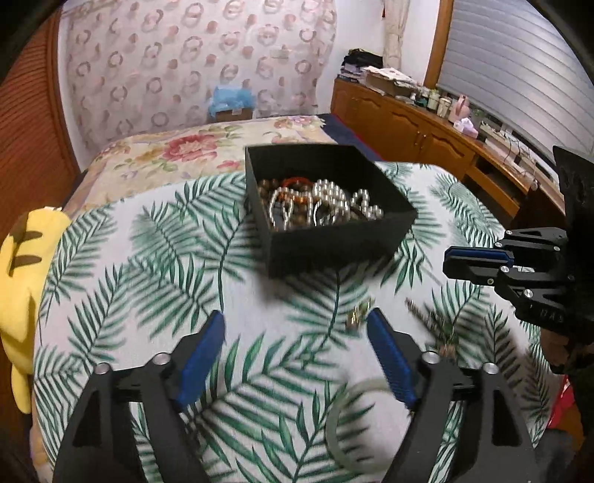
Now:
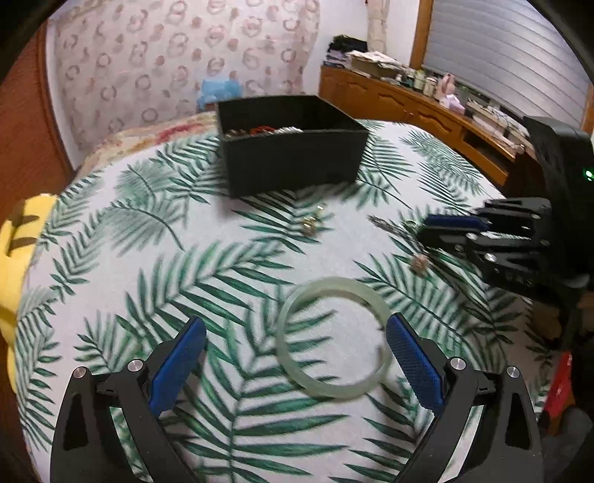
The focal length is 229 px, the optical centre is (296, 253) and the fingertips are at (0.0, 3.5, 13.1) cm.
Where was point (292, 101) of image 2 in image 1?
[326, 151]
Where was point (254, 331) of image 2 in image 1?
[306, 427]
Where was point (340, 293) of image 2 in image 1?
[384, 389]
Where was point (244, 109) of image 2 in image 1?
[275, 156]
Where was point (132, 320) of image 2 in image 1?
[181, 415]
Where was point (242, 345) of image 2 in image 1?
[295, 439]
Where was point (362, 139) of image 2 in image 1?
[409, 222]
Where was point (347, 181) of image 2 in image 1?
[386, 256]
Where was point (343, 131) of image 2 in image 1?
[393, 217]
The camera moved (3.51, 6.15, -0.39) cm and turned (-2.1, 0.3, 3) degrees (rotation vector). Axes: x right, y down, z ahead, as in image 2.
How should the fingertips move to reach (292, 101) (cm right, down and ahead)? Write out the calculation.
In image 1: (326, 151)
Lens distortion: too large to triangulate
Depth ≈ 23.9 cm
Right of the camera ≈ -0.5 cm
Down from the camera ≈ -18.8 cm
From the fingertips = (right, down, depth) - fingertips = (-0.5, -18.8, 23.9) - (0.0, 3.5, 13.1) = (-0.5, -22.3, 10.8) cm
Would closing now pinch that exact spot? no
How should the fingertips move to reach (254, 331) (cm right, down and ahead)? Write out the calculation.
In image 1: (306, 427)
Lens distortion: too large to triangulate
Depth ≈ 12.2 cm
Right of the camera ≈ -2.4 cm
Down from the camera ≈ 4.4 cm
From the fingertips = (right, down, depth) - fingertips = (-2.4, 4.4, 12.2) - (0.0, 3.5, 13.1) = (-2.4, 0.9, -0.9) cm
Would closing now pinch that exact spot? maybe
